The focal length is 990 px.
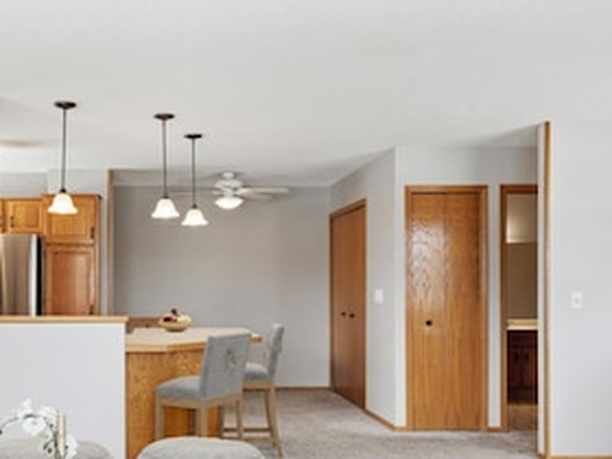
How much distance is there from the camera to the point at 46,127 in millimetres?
7263

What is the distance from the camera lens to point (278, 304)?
1181 cm

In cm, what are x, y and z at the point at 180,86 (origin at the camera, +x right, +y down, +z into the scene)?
(-75, -84, 590)

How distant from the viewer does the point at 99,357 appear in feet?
19.0

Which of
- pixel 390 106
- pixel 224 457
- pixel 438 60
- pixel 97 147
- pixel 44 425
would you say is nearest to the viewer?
pixel 44 425

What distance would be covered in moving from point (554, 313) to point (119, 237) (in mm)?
5752

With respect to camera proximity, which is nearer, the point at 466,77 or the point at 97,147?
the point at 466,77

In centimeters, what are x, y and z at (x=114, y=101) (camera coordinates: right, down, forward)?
(-123, -82, 635)

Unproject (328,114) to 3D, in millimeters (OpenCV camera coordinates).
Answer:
(146, -784, 6988)

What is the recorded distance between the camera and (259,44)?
195 inches

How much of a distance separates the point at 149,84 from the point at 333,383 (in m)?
6.54

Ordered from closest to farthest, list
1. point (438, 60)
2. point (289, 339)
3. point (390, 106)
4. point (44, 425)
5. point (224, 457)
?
point (44, 425) < point (224, 457) < point (438, 60) < point (390, 106) < point (289, 339)

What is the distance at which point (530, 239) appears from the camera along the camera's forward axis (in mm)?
11835

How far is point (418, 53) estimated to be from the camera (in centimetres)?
524

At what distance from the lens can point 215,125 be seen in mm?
7354

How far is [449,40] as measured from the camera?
16.4 ft

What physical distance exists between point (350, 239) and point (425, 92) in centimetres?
437

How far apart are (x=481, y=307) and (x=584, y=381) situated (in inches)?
56.5

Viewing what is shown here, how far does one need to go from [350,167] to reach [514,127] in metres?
2.63

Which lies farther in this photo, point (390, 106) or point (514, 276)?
point (514, 276)

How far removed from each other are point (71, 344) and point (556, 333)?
354 centimetres

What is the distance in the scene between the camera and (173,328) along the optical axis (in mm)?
7713

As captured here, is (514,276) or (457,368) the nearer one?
(457,368)
